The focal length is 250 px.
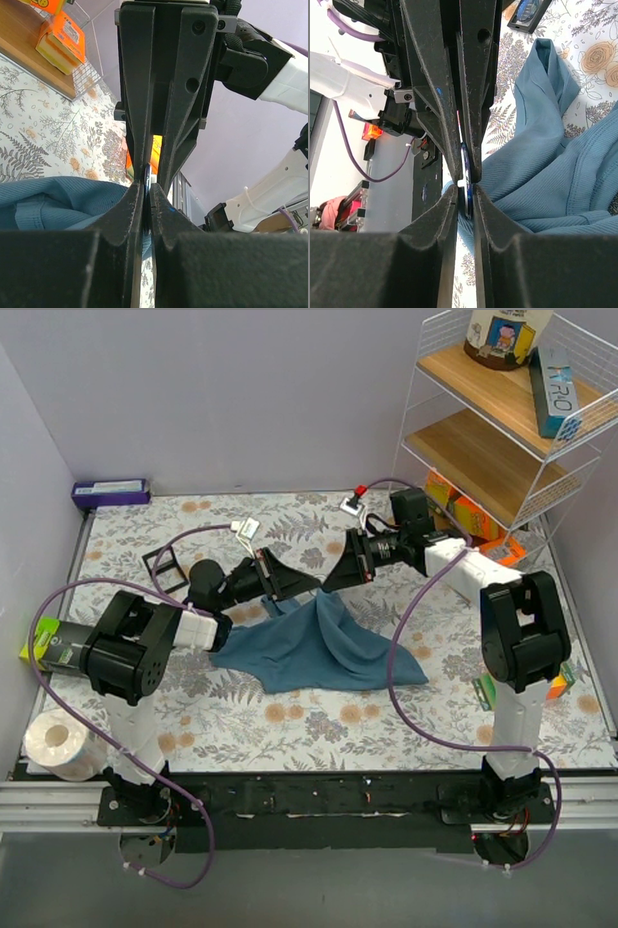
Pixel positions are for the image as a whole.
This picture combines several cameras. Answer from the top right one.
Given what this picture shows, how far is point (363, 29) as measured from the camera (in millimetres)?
265

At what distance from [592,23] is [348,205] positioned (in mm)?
1077

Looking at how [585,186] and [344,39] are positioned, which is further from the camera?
[344,39]

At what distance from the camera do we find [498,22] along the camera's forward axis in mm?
146

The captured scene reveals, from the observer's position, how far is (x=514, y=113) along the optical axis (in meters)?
0.385

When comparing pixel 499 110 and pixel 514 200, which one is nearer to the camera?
pixel 514 200

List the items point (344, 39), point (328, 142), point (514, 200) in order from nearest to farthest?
point (514, 200), point (344, 39), point (328, 142)

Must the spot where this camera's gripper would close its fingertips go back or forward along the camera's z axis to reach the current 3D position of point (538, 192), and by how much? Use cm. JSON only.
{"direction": "forward", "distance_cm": 5.2}

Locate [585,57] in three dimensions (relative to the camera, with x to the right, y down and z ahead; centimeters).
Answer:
(15.0, -11.9, 30.8)

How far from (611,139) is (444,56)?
0.174 m

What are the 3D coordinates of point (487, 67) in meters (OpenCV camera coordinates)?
(0.013, -0.049, 0.145)

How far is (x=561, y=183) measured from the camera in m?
0.215

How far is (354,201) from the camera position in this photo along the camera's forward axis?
1.017 m

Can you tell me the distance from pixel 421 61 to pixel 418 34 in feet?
0.045

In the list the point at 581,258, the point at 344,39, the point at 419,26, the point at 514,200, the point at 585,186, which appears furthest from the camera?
the point at 344,39

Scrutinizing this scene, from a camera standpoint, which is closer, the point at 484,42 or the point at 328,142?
the point at 484,42

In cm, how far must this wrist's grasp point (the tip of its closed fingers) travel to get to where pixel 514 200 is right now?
5.8

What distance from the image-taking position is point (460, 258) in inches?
15.77

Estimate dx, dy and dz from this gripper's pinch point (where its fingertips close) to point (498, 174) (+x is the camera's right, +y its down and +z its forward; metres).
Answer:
(0.026, -0.005, 0.048)

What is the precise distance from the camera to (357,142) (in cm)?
238.7

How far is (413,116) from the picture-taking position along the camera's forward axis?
57.0 centimetres

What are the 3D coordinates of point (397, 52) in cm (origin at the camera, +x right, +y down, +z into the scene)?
(-4.7, -7.2, 18.0)

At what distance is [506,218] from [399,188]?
0.634 metres

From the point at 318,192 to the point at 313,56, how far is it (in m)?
2.163

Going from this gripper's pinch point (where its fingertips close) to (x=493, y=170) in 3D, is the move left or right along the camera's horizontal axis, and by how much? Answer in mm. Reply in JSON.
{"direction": "right", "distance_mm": 22}

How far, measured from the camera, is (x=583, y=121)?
287 millimetres

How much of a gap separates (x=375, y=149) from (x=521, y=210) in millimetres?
902
